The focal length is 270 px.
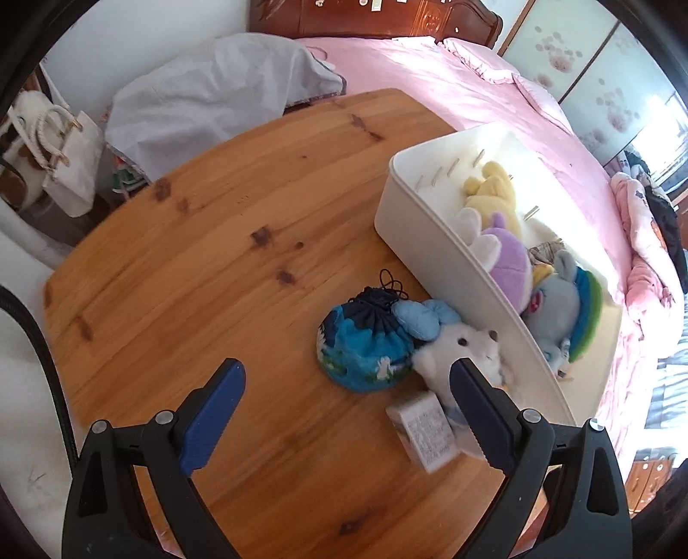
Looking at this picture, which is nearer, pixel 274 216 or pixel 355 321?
pixel 355 321

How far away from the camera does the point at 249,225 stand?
0.773ft

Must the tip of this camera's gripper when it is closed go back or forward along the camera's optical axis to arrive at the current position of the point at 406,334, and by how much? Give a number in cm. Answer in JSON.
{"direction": "forward", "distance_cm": 7.0}

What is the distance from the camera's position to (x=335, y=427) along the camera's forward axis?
19.1 cm

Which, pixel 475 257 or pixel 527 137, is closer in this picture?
pixel 475 257

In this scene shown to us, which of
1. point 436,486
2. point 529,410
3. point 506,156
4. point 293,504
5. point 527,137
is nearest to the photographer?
point 529,410

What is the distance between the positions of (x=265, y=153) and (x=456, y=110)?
2.143ft

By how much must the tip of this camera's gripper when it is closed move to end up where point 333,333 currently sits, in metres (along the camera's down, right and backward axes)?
(-0.002, -0.008, -0.057)

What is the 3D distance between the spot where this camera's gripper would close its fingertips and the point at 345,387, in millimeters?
86

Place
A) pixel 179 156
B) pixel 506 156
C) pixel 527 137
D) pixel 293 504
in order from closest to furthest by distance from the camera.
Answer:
pixel 293 504 < pixel 506 156 < pixel 179 156 < pixel 527 137

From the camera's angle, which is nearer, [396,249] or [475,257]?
[475,257]

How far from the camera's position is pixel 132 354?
174mm

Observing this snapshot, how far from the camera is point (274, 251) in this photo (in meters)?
0.23

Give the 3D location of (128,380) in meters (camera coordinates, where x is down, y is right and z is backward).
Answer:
(0.083, -0.193, -0.166)

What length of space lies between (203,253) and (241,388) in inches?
6.43

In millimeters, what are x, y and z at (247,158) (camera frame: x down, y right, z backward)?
(-147, -112, -262)

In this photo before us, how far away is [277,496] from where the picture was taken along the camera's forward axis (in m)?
0.16

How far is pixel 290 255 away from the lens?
0.23 m

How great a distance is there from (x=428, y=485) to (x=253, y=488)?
0.506 ft

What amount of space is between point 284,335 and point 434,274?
0.441 ft

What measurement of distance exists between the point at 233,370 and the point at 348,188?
0.23 meters

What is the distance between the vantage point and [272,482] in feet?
0.54

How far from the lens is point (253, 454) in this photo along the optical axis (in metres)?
0.17

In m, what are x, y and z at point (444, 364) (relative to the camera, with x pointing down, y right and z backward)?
(0.054, 0.070, -0.172)

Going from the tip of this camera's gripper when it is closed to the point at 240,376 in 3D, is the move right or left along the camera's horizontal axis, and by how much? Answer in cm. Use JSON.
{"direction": "left", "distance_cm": 4.4}

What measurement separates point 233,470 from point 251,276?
0.552 feet

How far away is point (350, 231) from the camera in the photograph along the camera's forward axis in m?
0.25
